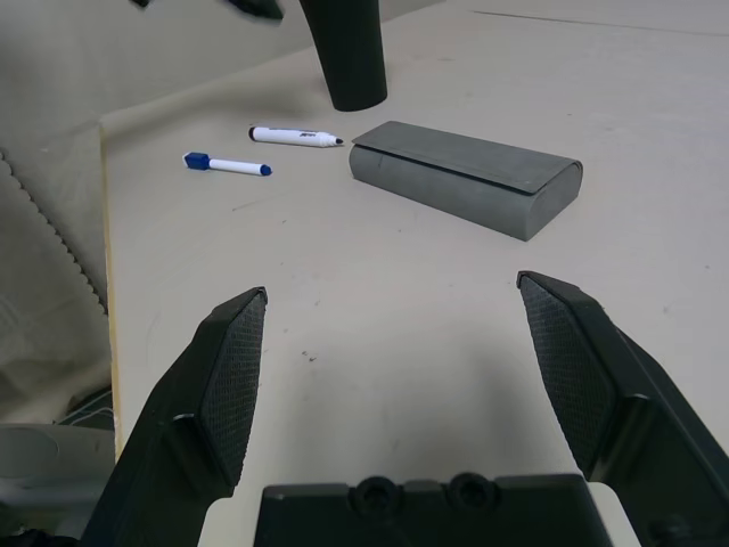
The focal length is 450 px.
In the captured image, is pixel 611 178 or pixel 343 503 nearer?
pixel 343 503

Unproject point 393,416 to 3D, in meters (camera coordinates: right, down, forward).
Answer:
(0.013, 0.057, 0.177)

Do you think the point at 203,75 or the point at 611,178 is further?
the point at 203,75

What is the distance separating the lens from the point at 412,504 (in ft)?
0.201

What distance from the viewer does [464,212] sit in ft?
0.841

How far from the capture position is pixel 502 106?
373 millimetres

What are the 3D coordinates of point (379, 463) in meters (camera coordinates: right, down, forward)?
(0.007, 0.070, 0.165)

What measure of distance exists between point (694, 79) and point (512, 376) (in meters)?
0.324

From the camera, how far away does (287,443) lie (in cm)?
17.9

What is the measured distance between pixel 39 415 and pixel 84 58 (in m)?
0.772

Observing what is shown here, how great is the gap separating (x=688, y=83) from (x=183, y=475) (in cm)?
42.7

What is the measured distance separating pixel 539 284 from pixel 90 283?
105.0 cm

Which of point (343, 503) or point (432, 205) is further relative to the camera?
point (432, 205)

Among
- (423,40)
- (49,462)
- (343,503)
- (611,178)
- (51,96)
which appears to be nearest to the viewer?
(343,503)

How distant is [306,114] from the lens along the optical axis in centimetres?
44.6

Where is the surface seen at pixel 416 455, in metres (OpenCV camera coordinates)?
(0.021, 0.067, 0.164)

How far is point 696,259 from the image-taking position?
20.5 centimetres

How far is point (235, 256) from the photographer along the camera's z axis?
0.283 m

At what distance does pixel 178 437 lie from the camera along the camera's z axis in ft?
0.259

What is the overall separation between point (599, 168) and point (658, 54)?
0.216m

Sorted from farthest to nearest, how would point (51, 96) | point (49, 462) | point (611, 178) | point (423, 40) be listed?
point (51, 96)
point (423, 40)
point (49, 462)
point (611, 178)

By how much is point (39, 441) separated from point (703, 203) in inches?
20.04

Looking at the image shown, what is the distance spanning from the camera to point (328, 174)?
1.118 ft
